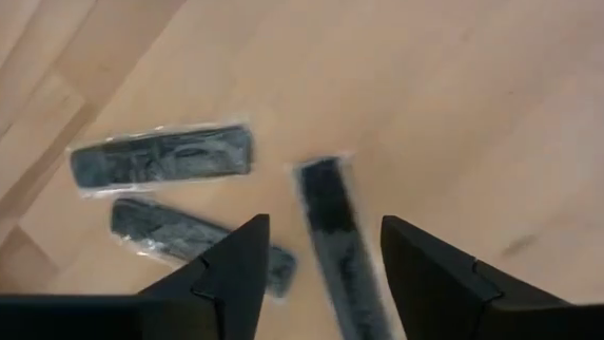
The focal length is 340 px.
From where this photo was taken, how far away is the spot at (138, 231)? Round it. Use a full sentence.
The spot at (138, 231) has a depth from the camera of 0.22 m.
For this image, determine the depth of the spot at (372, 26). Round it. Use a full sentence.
The depth of the spot at (372, 26) is 0.19 m.
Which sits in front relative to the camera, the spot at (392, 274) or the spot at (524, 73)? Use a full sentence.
Comparing how far the spot at (392, 274) and the spot at (524, 73) are from the camera, the nearer is the spot at (392, 274).
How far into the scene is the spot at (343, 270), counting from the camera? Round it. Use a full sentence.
The camera depth at the spot at (343, 270) is 0.20 m.
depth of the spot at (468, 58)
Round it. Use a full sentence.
Looking through the camera, the spot at (468, 58) is about 0.19 m away.
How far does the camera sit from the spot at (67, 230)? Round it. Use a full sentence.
The estimated depth of the spot at (67, 230) from the camera is 0.23 m.
